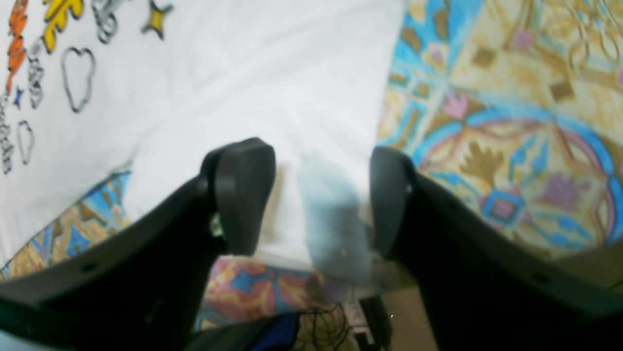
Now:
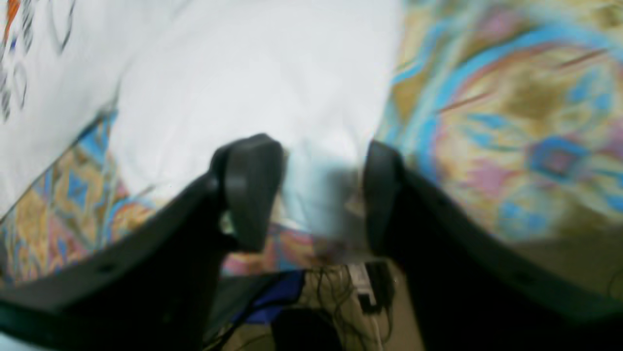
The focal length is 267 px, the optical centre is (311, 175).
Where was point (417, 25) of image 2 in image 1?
[387, 106]
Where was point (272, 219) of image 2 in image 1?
[274, 265]
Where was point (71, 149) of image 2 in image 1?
[75, 207]
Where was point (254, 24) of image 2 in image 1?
[256, 101]
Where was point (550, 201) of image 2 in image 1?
hidden
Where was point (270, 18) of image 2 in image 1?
[270, 97]
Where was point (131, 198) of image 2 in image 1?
hidden
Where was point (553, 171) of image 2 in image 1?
[501, 217]
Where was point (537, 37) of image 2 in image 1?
[477, 117]
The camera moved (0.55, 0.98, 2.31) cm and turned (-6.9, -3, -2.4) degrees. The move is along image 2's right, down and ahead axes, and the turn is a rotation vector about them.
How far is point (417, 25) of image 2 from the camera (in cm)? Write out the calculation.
In image 1: (387, 106)
Lens distortion: small
With the camera's turn undone = (387, 106) rotated by (6.9, 3, 2.4) degrees = (409, 73)
Shift in y = 73 - 25 = 48 px
Pixels from centre = 73 - 175 = -102 px
Depth = (focal length * move down - pixels from centre * move ahead) / shift = (267 * 0.98 - (-102) * 2.31) / 48 = (261.66 - (-235.62)) / 48 = 497.28 / 48 = 10.4 cm
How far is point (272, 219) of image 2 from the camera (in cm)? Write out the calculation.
In image 1: (274, 265)
Lens distortion: small
With the camera's turn undone = (274, 265) rotated by (6.9, 3, 2.4) degrees = (286, 229)
Shift in x = 286 - 272 = 14 px
Pixels from centre = 286 - 311 = -25 px
Depth = (focal length * move right - pixels from centre * move ahead) / shift = (267 * 0.55 - (-25) * 2.31) / 14 = (146.85 - (-57.75)) / 14 = 204.6 / 14 = 14.6 cm
